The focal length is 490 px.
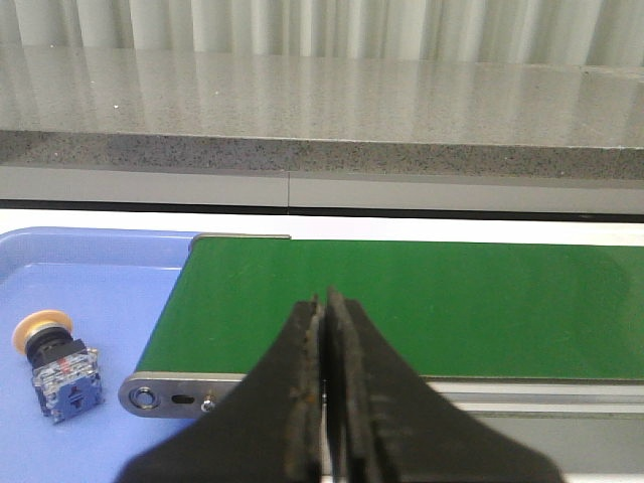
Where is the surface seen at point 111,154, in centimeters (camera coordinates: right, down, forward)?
(-23.9, -7.3, 56.0)

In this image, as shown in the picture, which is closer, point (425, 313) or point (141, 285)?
point (425, 313)

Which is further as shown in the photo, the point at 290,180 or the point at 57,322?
the point at 290,180

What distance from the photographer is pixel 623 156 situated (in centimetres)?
55.7

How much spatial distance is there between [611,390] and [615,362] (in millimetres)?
19

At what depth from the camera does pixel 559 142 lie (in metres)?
0.56

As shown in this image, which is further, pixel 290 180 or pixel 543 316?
pixel 290 180

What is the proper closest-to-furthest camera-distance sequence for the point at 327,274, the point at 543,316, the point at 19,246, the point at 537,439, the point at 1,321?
the point at 537,439 → the point at 543,316 → the point at 327,274 → the point at 1,321 → the point at 19,246

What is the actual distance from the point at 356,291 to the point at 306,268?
0.04 meters

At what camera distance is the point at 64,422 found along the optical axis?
0.32 m

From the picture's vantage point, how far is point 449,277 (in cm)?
35.3

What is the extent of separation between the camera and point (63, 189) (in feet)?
1.93

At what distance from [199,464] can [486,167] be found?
0.55 meters

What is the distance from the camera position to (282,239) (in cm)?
39.5

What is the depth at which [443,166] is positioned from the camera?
1.848 feet

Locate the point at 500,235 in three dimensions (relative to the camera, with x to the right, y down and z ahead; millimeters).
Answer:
(198, 19, 553)

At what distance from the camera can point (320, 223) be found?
570mm

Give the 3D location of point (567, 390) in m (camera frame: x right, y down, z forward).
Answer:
(0.131, 0.092, 0.266)

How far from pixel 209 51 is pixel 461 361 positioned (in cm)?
90.7

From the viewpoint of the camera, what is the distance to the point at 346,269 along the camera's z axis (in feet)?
1.18

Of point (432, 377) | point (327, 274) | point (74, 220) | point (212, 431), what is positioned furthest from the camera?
point (74, 220)

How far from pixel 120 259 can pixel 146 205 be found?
0.455 ft

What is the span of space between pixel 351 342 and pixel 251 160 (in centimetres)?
48.4
